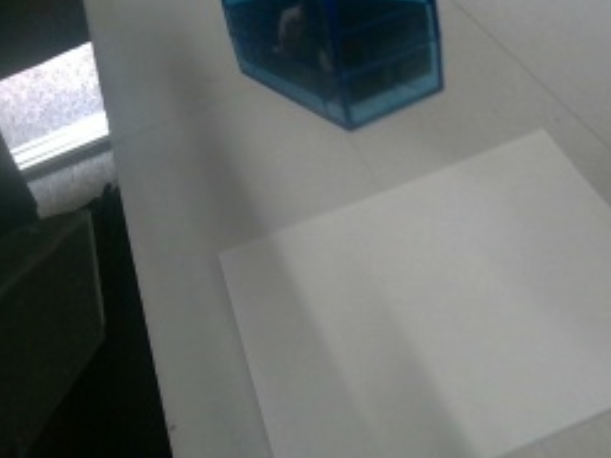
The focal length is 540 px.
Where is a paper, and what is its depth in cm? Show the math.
Location: (432, 309)
Edge pixels: (391, 187), (495, 456)
Size in the image = sqrt((495 - 391)**2 + (456 - 187)**2) = 288 px
Real size ~ 10.6 cm
Depth = focal length * real size / size in the image = 540 * 10.6 / 288 = 19.9 cm
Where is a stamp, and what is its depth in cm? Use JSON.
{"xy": [333, 1], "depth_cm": 8.3}
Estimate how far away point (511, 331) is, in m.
0.181
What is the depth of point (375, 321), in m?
0.191
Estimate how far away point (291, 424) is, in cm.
17.5
